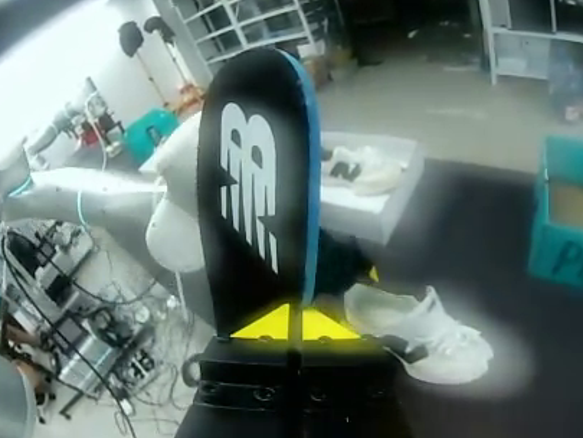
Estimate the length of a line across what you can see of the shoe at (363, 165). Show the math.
Real size ≈ 13.0 cm
Opposite edges: (363, 147), (363, 195)
Size in the image = 195 - 147 = 48 px
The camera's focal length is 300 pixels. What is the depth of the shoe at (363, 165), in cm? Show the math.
Distance = focal length * real size / size in the image = 300 * 13.0 / 48 = 81.2 cm
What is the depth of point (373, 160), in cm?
79.7
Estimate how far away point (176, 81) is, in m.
4.332
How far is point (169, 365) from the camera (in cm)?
145.0
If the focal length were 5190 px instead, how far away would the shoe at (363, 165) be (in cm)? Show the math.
Distance = focal length * real size / size in the image = 5190 * 13.0 / 48 = 1405.6 cm
